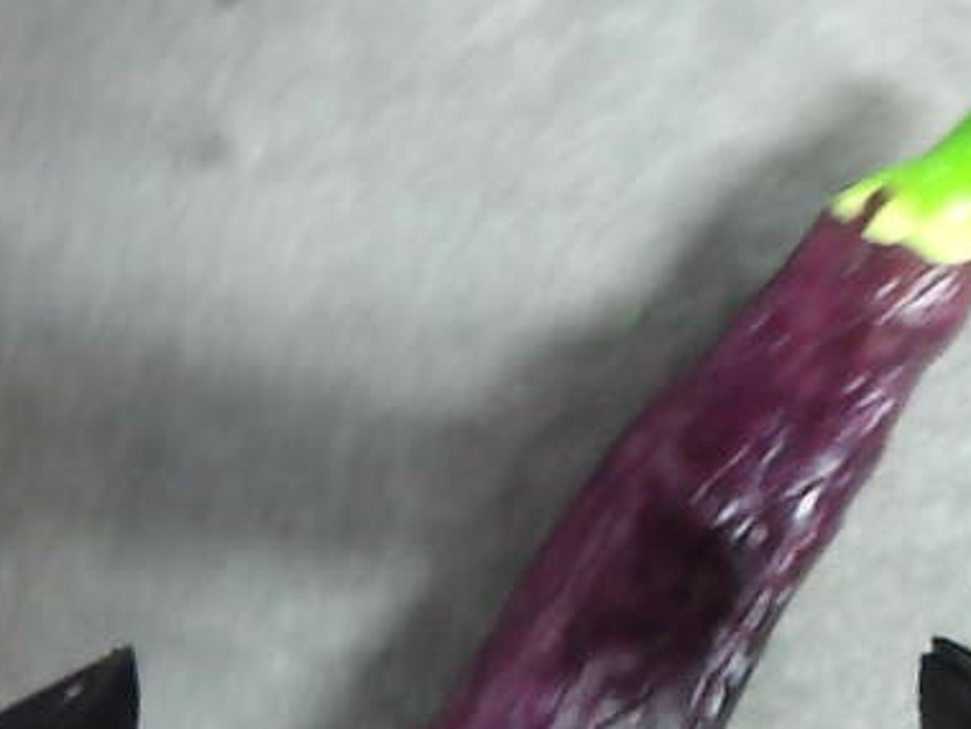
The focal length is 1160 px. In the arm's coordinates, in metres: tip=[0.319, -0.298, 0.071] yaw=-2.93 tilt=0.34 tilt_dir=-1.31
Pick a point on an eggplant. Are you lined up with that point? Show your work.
Eggplant: pixel (655, 656)
Where the gripper would land: (537, 635)
Offset right in the picture ≈ 0.016 m
Offset up in the picture ≈ -0.002 m
Picture right, in the arm's axes = (cos(yaw), sin(yaw)) = (cos(-2.93), sin(-2.93)) = (-0.978, -0.210)
Picture up, in the arm's axes = (-sin(yaw), cos(yaw)) = (0.210, -0.978)
Move = offset right × picture right + offset up × picture up = 0.016 × (-0.978, -0.210) + (-0.002) × (0.210, -0.978) = (-0.016, -0.001) m
New position = tip + move = (0.319, -0.298) + (-0.016, -0.001) = (0.303, -0.299) m
Distance to move = √((-0.016)² + (-0.001)²) = 0.016 m
Lined up (within 0.02 m)? 0.016 < 0.02, so yes
